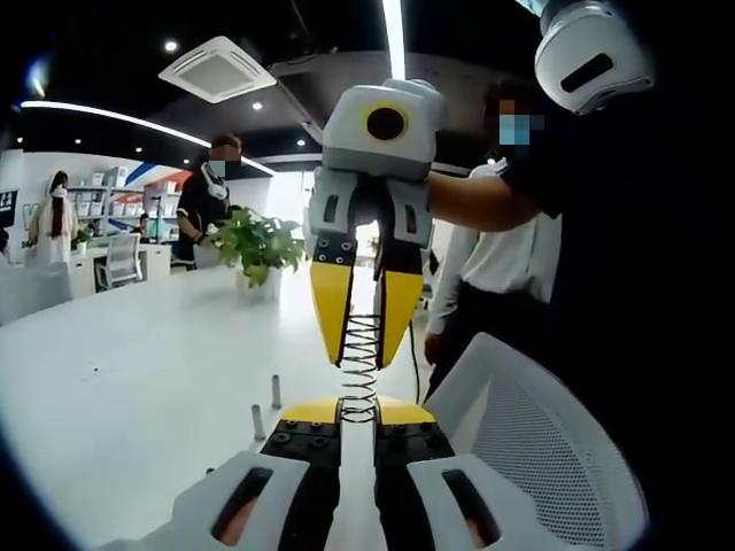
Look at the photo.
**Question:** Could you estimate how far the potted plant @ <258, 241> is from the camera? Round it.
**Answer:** Approximately 0.75 m

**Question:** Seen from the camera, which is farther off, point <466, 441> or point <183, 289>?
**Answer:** Point <183, 289>

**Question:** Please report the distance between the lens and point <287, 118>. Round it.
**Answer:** Approximately 3.30 m

